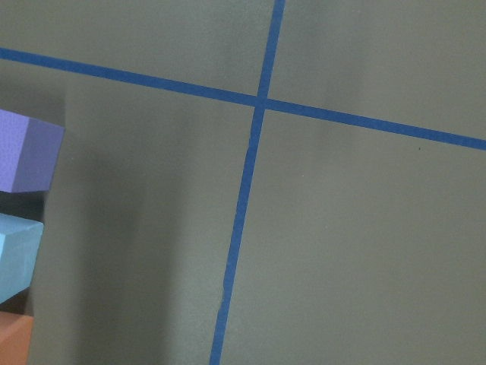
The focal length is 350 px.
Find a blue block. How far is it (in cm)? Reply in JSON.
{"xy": [20, 233], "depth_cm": 29.4}
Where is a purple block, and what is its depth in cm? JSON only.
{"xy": [31, 141], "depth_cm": 28.1}
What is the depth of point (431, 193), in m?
0.351
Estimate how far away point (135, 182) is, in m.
0.334
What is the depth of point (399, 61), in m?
0.346
